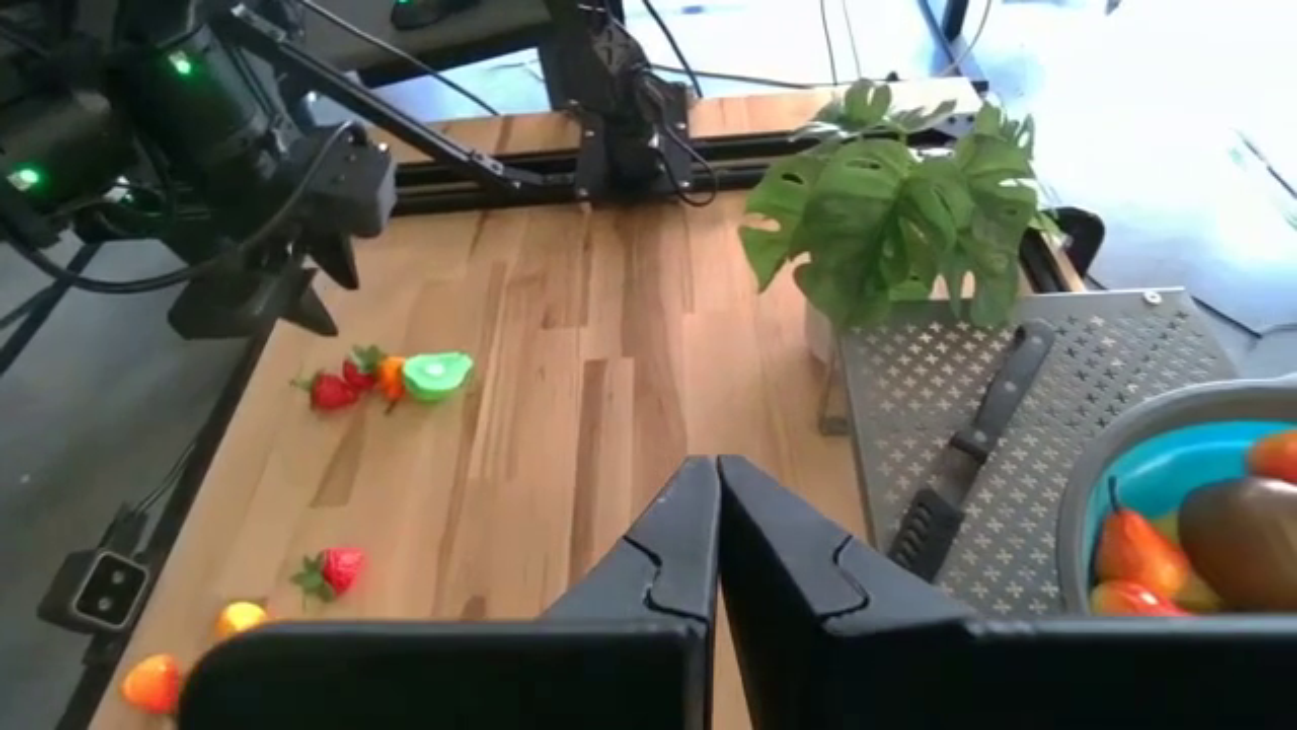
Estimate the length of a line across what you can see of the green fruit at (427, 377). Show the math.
Real size ~ 5.1 cm
Edge pixels: (404, 377), (467, 377)
Size in pixels = 467 - 404 = 63 px
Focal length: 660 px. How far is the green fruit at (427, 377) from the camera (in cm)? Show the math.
Depth = focal length * real size / size in pixels = 660 * 5.1 / 63 = 53.4 cm
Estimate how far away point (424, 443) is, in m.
0.543
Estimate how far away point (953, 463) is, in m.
0.340
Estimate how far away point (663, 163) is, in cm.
68.6
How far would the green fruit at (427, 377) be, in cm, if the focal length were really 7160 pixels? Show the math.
Depth = focal length * real size / size in pixels = 7160 * 5.1 / 63 = 579.6 cm
